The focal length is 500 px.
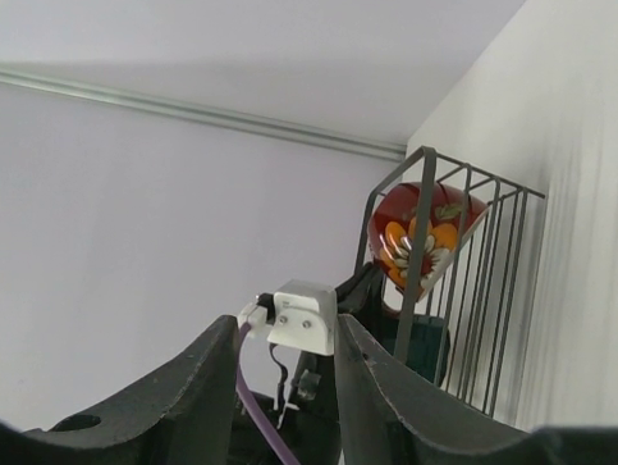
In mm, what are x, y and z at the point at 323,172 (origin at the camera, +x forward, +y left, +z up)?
(1032, -28, 122)

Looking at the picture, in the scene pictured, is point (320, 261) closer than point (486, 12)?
No

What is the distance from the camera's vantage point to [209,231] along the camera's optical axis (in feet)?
3.279

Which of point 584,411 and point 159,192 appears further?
point 159,192

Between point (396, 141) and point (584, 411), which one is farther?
point (396, 141)

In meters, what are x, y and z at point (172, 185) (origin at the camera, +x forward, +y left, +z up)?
(1.008, 0.276, 0.095)

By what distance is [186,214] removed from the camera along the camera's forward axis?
100.1 centimetres

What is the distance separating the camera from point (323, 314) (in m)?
0.358

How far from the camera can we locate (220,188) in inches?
39.88

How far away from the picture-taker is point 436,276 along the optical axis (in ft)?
1.412

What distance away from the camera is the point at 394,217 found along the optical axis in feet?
1.493

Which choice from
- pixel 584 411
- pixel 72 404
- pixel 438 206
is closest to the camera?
pixel 584 411

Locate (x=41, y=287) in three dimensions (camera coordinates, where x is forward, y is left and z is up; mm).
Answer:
(961, 524, -108)

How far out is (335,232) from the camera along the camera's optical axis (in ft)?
3.334

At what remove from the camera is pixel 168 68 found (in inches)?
34.22

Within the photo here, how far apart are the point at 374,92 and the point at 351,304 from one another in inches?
18.78

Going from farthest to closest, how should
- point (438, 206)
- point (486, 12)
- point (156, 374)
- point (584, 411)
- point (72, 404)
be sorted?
point (72, 404) > point (486, 12) > point (438, 206) > point (584, 411) > point (156, 374)

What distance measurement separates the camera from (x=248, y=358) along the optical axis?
967 millimetres

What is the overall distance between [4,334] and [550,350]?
37.94 inches

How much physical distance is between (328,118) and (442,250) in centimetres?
58.7

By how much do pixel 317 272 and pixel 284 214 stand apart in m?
0.134

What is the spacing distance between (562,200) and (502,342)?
0.433ft

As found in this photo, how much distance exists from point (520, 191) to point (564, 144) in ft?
0.170
